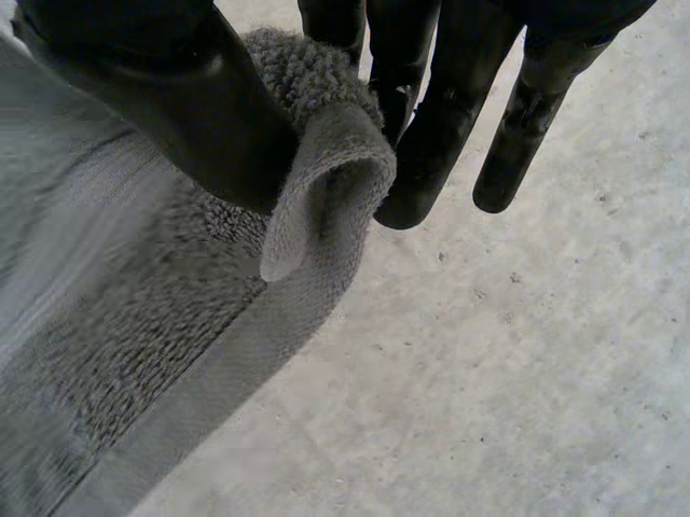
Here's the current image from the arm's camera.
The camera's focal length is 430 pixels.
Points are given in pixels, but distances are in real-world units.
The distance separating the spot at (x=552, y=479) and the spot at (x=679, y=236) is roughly 14.7 inches.
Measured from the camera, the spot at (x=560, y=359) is 22.5 inches away.
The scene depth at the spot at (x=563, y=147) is 22.8 inches.
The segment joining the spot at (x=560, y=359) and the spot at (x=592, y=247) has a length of 6.3 inches.
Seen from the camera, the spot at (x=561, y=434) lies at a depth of 22.2 inches.
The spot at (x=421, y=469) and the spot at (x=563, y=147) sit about 18.6 inches from each other.
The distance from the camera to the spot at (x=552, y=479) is 21.9 inches.
